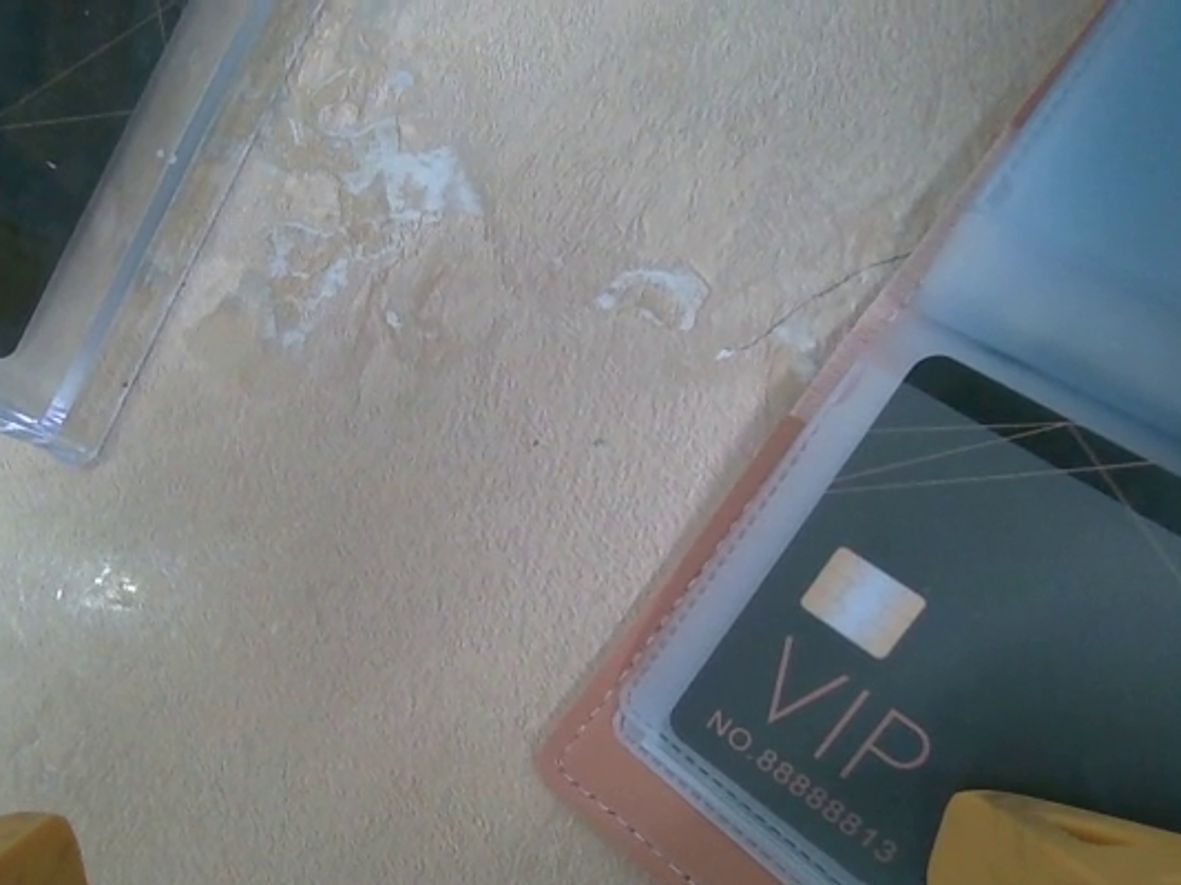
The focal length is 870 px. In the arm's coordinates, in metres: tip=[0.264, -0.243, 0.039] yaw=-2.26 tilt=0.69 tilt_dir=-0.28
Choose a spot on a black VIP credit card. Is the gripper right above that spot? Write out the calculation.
Black VIP credit card: at (980, 618)
Where the gripper would land: (556, 806)
Error right in the picture ≈ 0.051 m
Error up in the picture ≈ 0.024 m
Picture right, in the arm's axes = (cos(yaw), sin(yaw)) = (cos(-2.26), sin(-2.26)) = (-0.636, -0.772)
Picture up, in the arm's axes = (-sin(yaw), cos(yaw)) = (0.772, -0.636)
Move = error right × picture right + error up × picture up = 0.051 × (-0.636, -0.772) + 0.024 × (0.772, -0.636) = (-0.014, -0.055) m
New position = tip + move = (0.264, -0.243) + (-0.014, -0.055) = (0.250, -0.298) m
Distance to move = √((-0.014)² + (-0.055)²) = 0.057 m
Lined up (within 0.02 m)? 0.057 ≥ 0.02, so no
